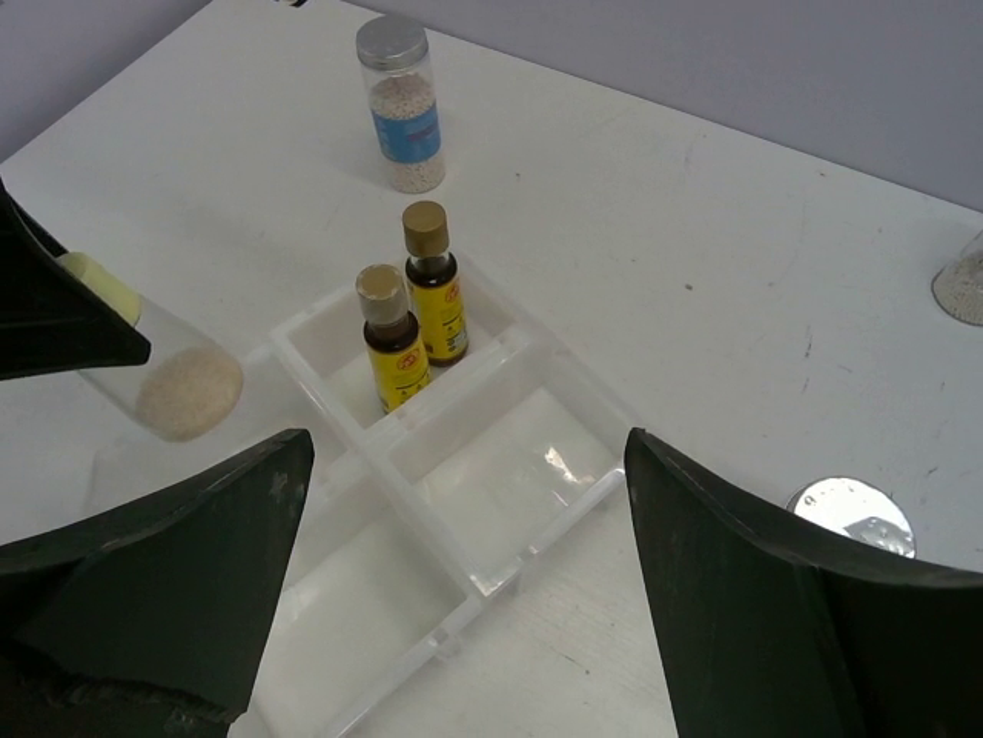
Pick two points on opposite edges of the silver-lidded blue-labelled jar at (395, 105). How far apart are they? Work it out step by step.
Actual size ≈ 5.7 cm
Endpoints: (372, 110), (435, 97)
Size in pixels = √((435 - 372)² + (110 - 97)²) = 64 px
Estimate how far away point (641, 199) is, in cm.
59.0
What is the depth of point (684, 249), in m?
0.558
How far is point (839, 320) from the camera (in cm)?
51.6
